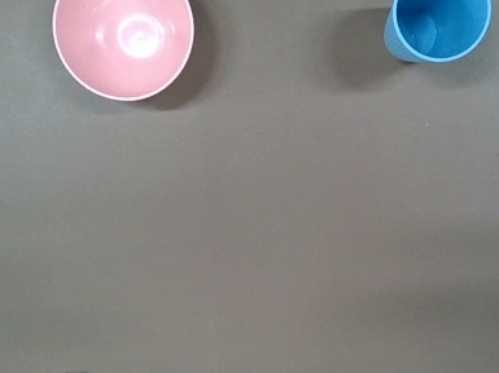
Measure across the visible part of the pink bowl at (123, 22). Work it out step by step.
Physical size ≈ 13.6 cm
Edge pixels: (53, 27), (193, 27)
Apparent size = 193 − 53 = 140 px
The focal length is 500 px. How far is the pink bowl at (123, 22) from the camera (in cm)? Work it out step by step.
Depth = focal length × physical size / apparent size = 500 × 13.6 / 140 = 48.6 cm
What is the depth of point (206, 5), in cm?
52.5
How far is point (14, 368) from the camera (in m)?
0.59
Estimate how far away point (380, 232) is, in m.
0.56
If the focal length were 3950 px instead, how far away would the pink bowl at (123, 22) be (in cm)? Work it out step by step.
Depth = focal length × physical size / apparent size = 3950 × 13.6 / 140 = 383.7 cm
